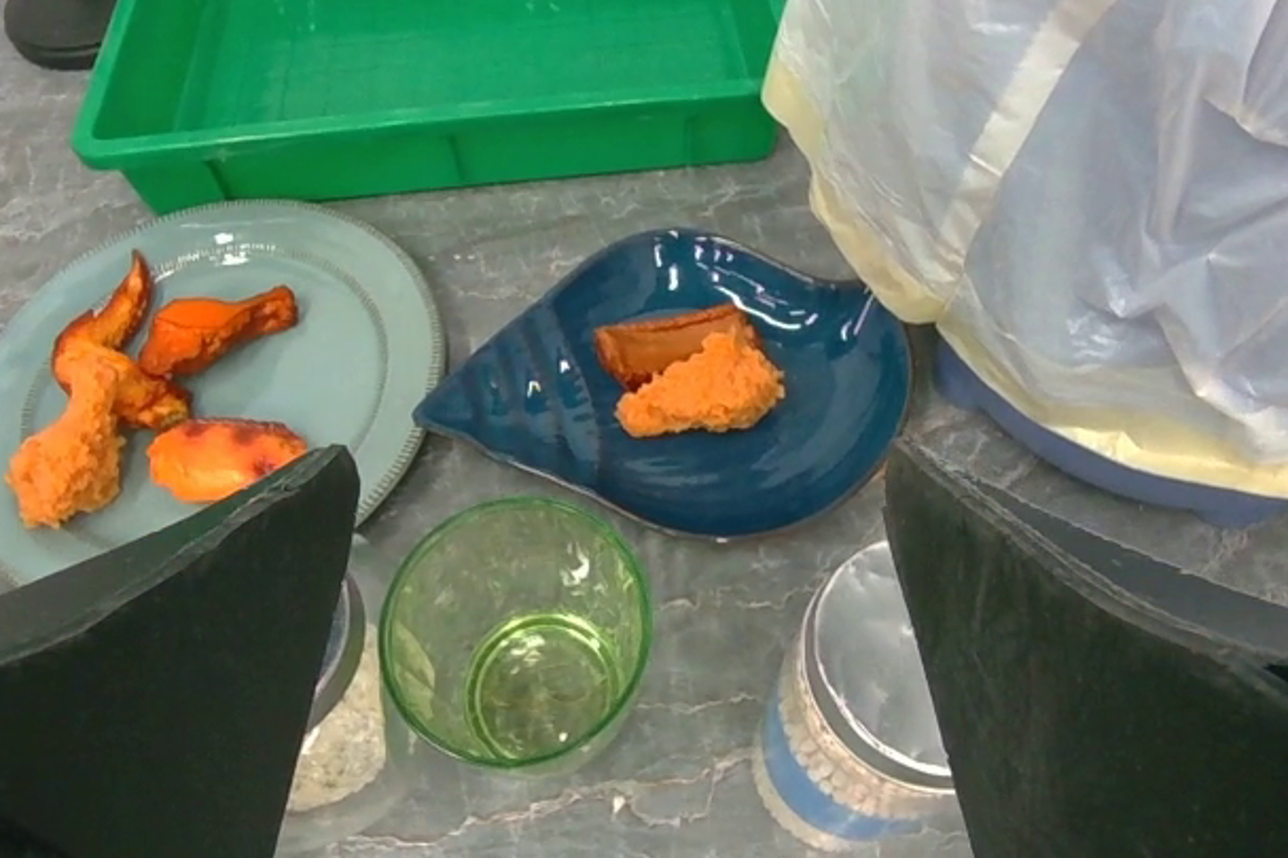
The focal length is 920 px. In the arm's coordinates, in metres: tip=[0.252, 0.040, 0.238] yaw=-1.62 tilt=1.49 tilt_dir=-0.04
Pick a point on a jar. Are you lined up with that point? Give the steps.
Jar: pixel (850, 757)
Where the gripper would land if lowered straight down: (639, 695)
Gap right in the image ~ 0.050 m
Gap up in the image ~ -0.027 m
Image right, in the arm's axes = (cos(yaw), sin(yaw)) = (cos(-1.62), sin(-1.62)) = (-0.049, -0.999)
Image up, in the arm's axes = (-sin(yaw), cos(yaw)) = (0.999, -0.049)
Move = gap right * image right + gap up * image up = 0.050 * (-0.049, -0.999) + (-0.027) * (0.999, -0.049) = (-0.029, -0.049) m
Target = tip + move = (0.252, 0.040) + (-0.029, -0.049) = (0.223, -0.009) m
Distance to move = sqrt((-0.029)**2 + (-0.049)**2) = 0.057 m
Lined up (within 0.02 m)? 0.057 >= 0.02, so no
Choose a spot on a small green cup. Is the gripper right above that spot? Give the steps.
Small green cup: pixel (520, 615)
Where the gripper would land if lowered straight down: (639, 695)
Gap right in the image ~ -0.049 m
Gap up in the image ~ 0.050 m
Image right, in the arm's axes = (cos(yaw), sin(yaw)) = (cos(-1.62), sin(-1.62)) = (-0.049, -0.999)
Image up, in the arm's axes = (-sin(yaw), cos(yaw)) = (0.999, -0.049)
Move = gap right * image right + gap up * image up = -0.049 * (-0.049, -0.999) + 0.050 * (0.999, -0.049) = (0.052, 0.047) m
Target = tip + move = (0.252, 0.040) + (0.052, 0.047) = (0.304, 0.087) m
Distance to move = sqrt(0.052**2 + 0.047**2) = 0.070 m
Lined up (within 0.02 m)? 0.070 >= 0.02, so no
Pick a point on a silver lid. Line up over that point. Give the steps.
Silver lid: pixel (863, 662)
Where the gripper would land if lowered straight down: (639, 695)
Gap right in the image ~ 0.053 m
Gap up in the image ~ -0.008 m (measured in the arm's xy plane; from this camera angle, the point appears above the landing spot)
Image right, in the arm's axes = (cos(yaw), sin(yaw)) = (cos(-1.62), sin(-1.62)) = (-0.049, -0.999)
Image up, in the arm's axes = (-sin(yaw), cos(yaw)) = (0.999, -0.049)
Move = gap right * image right + gap up * image up = 0.053 * (-0.049, -0.999) + (-0.008) * (0.999, -0.049) = (-0.011, -0.053) m
Target = tip + move = (0.252, 0.040) + (-0.011, -0.053) = (0.241, -0.013) m
Distance to move = sqrt((-0.011)**2 + (-0.053)**2) = 0.054 m
Lined up to begin with (within 0.02 m)? 0.054 >= 0.02, so no
